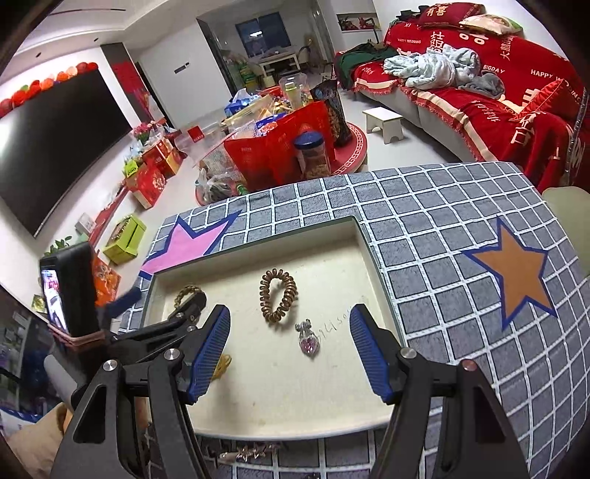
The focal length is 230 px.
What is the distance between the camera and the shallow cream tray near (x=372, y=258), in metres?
0.207 meters.

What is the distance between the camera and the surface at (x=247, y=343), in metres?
0.222 meters.

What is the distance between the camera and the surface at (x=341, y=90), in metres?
2.449 meters.

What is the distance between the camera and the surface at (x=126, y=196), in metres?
1.693 meters.

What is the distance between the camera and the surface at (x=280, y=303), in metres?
0.242 meters.

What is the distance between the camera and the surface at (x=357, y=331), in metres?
0.104 meters.

